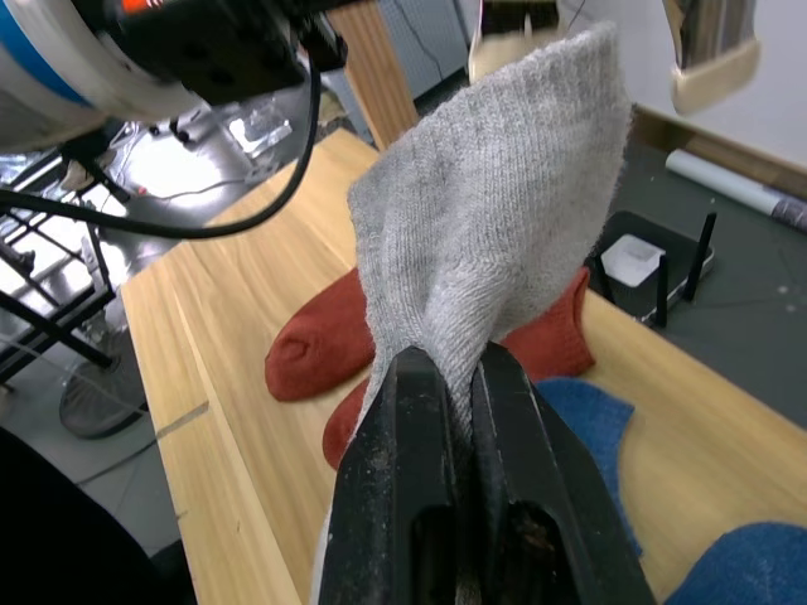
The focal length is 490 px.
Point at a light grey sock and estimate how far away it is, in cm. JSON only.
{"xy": [481, 211], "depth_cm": 9.1}
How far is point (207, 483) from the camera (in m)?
0.33
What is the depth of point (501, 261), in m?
0.09
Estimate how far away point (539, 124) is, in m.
0.09
